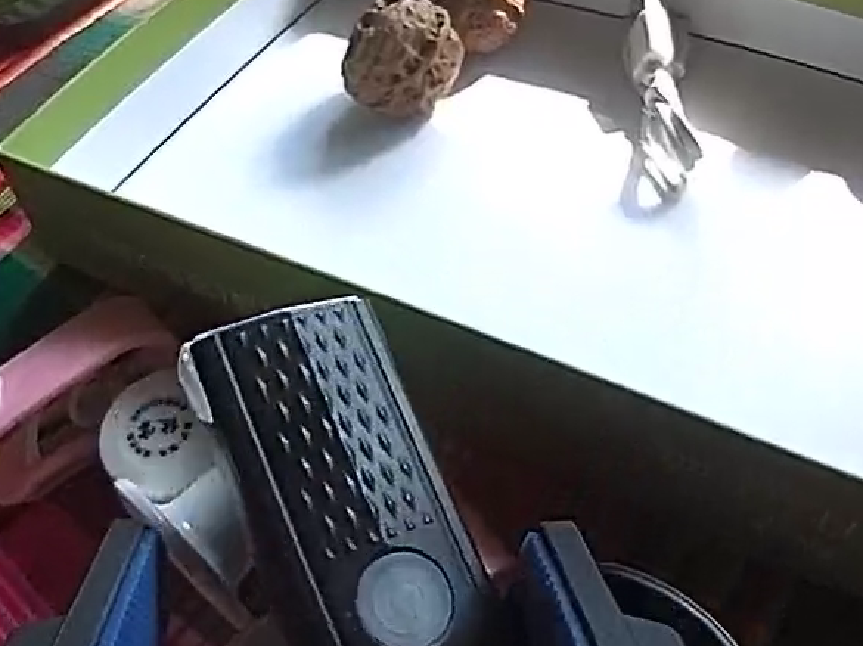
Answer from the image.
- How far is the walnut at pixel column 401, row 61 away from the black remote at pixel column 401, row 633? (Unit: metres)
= 0.149
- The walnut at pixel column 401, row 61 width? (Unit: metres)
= 0.029
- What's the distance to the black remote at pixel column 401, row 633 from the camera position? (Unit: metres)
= 0.106
